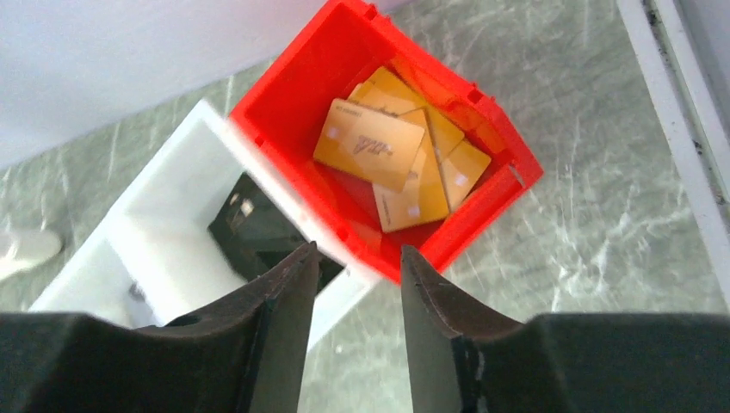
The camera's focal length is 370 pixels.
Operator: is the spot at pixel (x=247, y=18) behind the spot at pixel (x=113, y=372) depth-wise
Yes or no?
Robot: Yes.
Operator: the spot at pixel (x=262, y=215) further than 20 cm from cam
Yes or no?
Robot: Yes.
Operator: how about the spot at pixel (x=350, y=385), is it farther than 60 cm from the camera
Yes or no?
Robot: No.
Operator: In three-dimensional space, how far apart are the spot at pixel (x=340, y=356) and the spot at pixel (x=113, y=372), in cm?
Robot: Approximately 28.9 cm.
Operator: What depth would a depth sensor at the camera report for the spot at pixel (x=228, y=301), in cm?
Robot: Approximately 8.7 cm.
